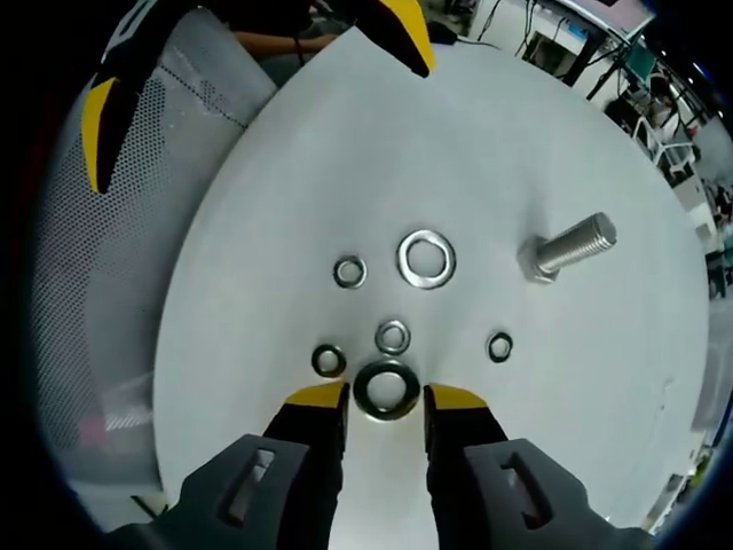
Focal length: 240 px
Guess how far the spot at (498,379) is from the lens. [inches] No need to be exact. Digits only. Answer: 5
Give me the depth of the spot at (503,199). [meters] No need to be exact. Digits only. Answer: 0.15
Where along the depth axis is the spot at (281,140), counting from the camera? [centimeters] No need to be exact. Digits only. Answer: 16
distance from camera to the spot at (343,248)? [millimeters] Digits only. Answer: 138
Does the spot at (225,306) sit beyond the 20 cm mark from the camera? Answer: Nope
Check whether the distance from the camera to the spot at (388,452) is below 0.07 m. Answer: Nope
